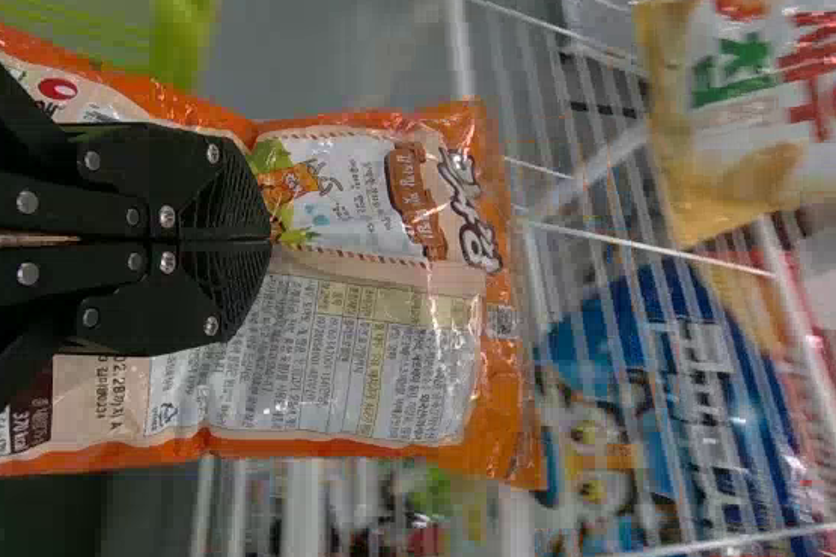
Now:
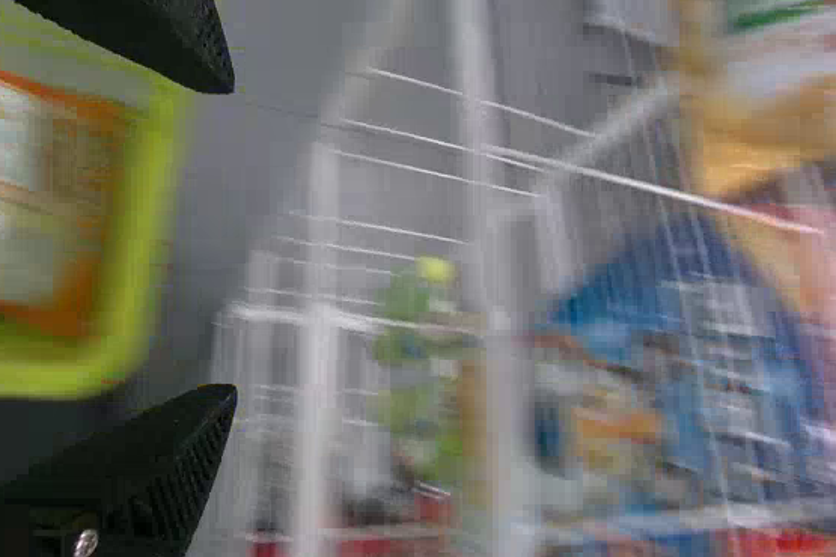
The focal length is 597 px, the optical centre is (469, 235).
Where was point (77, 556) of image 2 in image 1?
on the gripper
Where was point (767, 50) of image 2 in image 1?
[731, 119]
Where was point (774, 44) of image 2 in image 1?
[737, 114]
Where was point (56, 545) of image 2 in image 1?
on the gripper
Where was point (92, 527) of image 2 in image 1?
on the gripper
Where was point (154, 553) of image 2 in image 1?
on the gripper
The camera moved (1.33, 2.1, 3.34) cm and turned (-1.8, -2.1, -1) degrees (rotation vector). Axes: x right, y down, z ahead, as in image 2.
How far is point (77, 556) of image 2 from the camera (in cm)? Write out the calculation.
Match in image 1: it moves with the camera, so can't triangulate
Estimated depth ~ 9.1 cm
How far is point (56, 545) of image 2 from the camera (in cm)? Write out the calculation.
Match in image 1: it moves with the camera, so can't triangulate
Estimated depth ~ 8.8 cm
